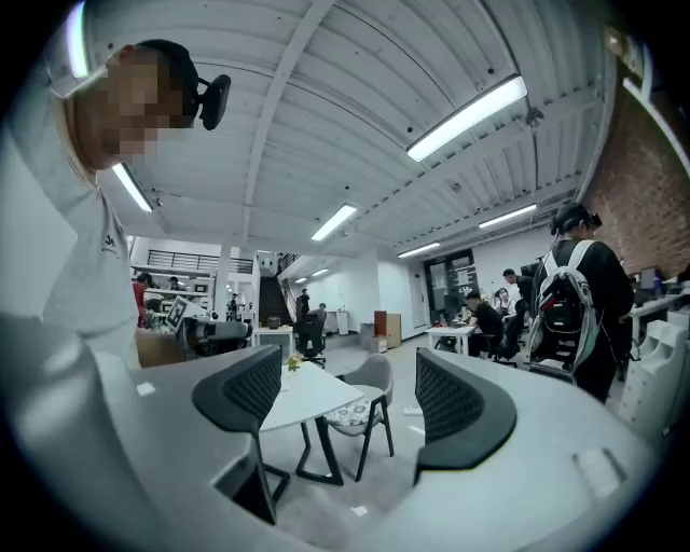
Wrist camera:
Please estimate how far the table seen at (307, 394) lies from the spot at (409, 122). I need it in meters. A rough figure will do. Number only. 2.4
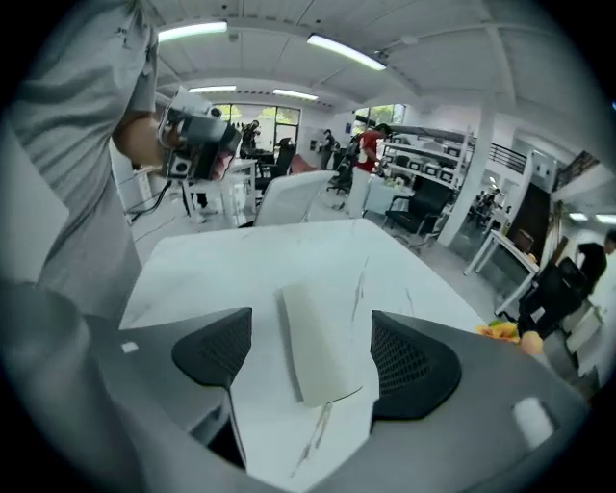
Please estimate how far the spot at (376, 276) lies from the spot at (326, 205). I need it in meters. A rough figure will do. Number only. 2.8
